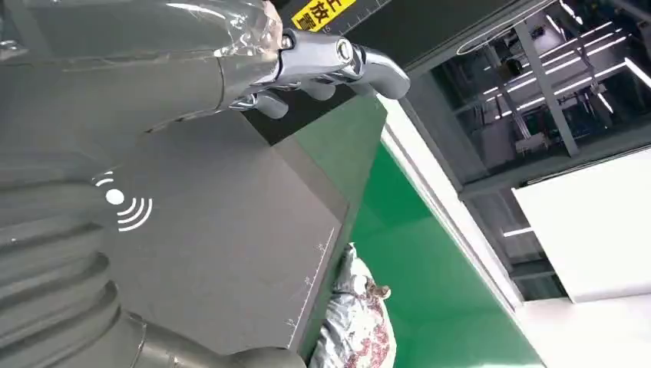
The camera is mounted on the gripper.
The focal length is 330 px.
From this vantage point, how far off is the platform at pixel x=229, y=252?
about 12.8 in

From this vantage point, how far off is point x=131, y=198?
about 10.5 in

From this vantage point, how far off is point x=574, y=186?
about 89.0 in

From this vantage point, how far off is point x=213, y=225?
about 12.6 in

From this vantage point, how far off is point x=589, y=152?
about 83.7 in

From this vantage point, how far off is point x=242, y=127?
about 15.3 in

